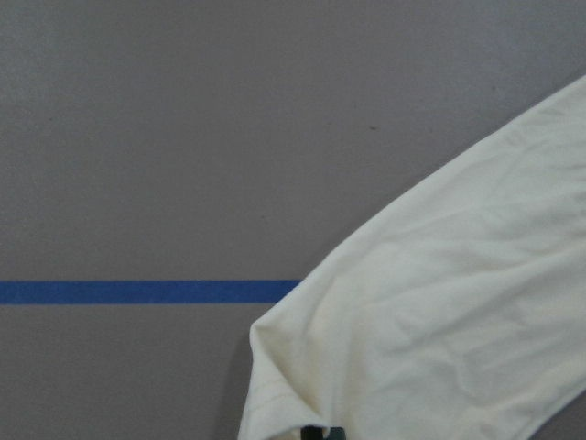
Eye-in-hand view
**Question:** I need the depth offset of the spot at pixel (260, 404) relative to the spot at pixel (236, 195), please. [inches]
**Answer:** about -1.6in

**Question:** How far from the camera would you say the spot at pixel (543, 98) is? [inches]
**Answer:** about 8.5in

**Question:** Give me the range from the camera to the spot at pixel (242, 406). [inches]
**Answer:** about 6.7in

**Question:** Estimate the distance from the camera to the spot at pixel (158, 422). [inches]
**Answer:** about 6.6in

